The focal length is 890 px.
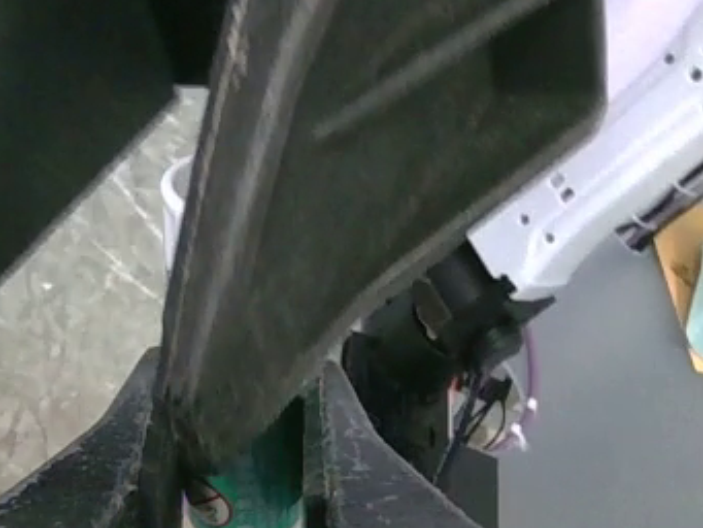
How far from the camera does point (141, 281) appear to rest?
60.7 centimetres

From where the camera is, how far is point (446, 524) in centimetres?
8.0

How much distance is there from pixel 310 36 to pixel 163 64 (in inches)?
3.36

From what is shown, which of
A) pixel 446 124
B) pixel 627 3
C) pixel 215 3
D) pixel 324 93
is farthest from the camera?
pixel 627 3

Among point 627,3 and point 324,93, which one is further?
point 627,3

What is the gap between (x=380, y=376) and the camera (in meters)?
0.631

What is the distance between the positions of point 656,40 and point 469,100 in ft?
2.355

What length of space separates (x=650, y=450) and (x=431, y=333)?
0.862 feet

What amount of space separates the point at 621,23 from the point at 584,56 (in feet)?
2.263

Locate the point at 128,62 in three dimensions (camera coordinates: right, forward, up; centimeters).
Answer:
(-4.0, 15.5, 3.6)

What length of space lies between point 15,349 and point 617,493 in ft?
1.507

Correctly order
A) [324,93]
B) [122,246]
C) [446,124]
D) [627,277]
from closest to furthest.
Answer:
[324,93]
[446,124]
[122,246]
[627,277]

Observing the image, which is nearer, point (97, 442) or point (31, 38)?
point (97, 442)

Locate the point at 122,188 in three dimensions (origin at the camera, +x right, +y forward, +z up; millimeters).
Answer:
(-169, 647, 55)

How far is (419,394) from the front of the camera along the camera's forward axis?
2.067 feet

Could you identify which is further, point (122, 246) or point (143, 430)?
point (122, 246)

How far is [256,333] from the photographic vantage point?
0.090 meters

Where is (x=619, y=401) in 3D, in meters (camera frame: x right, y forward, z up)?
(0.223, 0.760, -0.115)

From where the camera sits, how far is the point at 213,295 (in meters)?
0.086

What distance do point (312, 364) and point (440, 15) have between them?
0.046m

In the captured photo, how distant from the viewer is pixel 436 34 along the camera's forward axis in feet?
0.361

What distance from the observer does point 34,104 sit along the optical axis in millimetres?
134

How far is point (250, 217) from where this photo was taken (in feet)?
0.282
